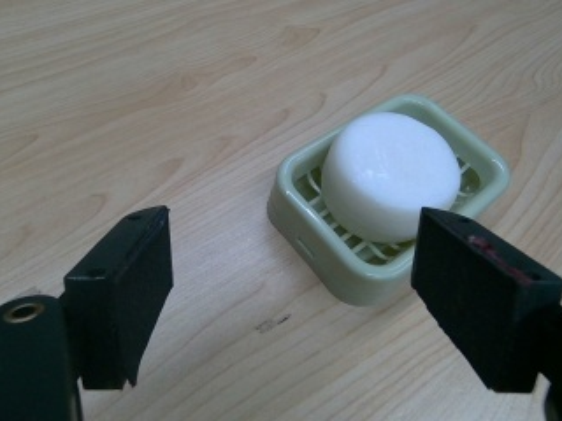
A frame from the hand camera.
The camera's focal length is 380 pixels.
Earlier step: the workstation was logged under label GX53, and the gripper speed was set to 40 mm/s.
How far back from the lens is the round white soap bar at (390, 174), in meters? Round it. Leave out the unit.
0.18

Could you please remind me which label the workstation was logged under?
GX53

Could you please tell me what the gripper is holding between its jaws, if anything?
Nothing

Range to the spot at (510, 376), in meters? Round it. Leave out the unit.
0.07

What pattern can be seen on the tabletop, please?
Light wood grain

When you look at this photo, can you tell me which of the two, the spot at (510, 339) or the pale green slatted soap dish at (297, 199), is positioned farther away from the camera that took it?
pale green slatted soap dish at (297, 199)

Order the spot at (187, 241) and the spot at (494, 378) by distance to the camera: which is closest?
spot at (494, 378)

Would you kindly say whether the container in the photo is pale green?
Yes, it is

